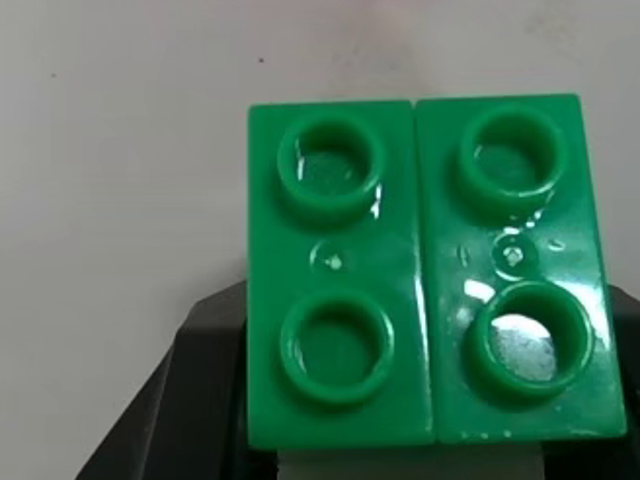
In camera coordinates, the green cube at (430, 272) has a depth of 0.073m.
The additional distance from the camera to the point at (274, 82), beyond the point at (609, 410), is 0.046m.
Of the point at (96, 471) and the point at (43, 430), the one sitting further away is the point at (43, 430).
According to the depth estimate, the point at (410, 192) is 0.076m from the camera.
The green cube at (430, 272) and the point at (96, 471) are 0.036m apart.
